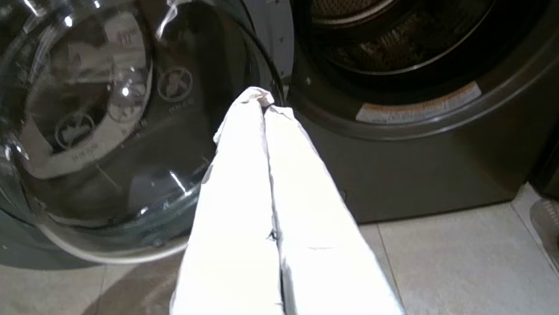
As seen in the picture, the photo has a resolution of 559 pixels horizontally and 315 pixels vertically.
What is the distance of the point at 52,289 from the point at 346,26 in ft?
3.493

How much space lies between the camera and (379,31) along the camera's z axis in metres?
1.240

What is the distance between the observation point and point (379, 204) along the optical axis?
1.078 meters

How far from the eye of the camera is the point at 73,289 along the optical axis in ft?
3.338

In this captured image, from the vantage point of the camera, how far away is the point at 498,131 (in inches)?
38.29

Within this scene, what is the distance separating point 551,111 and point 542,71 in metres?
0.121

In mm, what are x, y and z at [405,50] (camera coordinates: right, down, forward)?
(317, -276, 1154)

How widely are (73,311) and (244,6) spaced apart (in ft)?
2.692

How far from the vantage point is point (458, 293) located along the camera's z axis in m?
1.011

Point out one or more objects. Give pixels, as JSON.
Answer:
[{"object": "open door", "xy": [75, 91]}]

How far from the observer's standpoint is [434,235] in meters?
1.114

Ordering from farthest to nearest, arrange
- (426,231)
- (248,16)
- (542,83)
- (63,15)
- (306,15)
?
(426,231), (542,83), (306,15), (248,16), (63,15)

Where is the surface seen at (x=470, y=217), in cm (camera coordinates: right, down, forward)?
(46.6, 14.7, 114.9)

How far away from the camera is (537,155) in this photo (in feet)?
3.472

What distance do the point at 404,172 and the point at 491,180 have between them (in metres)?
0.233

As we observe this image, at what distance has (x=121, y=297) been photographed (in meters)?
1.004

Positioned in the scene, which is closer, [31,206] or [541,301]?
[31,206]

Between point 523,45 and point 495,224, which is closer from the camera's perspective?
point 523,45
